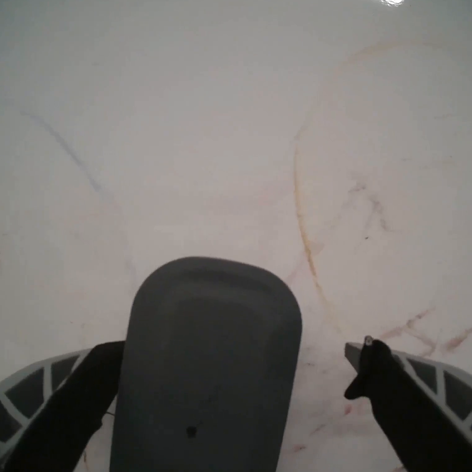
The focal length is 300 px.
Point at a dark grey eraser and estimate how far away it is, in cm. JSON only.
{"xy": [204, 418], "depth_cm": 9.6}
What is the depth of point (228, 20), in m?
0.123
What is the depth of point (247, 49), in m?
0.124
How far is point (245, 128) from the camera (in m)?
0.124
